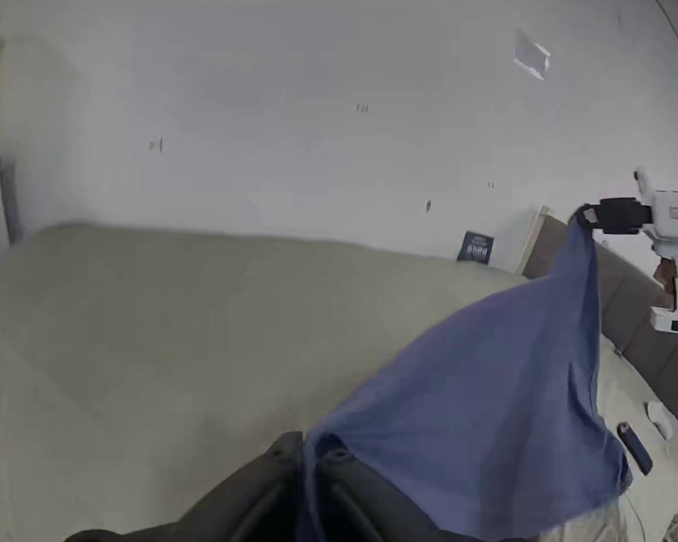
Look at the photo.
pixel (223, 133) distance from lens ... 33.4 inches.
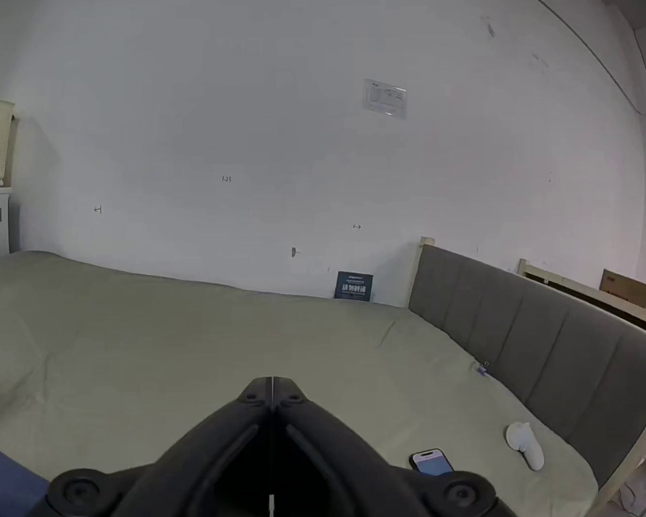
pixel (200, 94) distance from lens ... 40.3 inches.
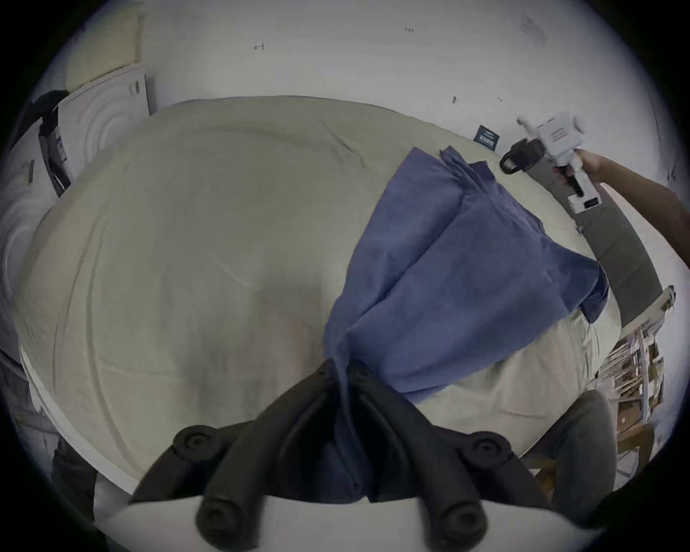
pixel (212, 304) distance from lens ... 5.2 inches.
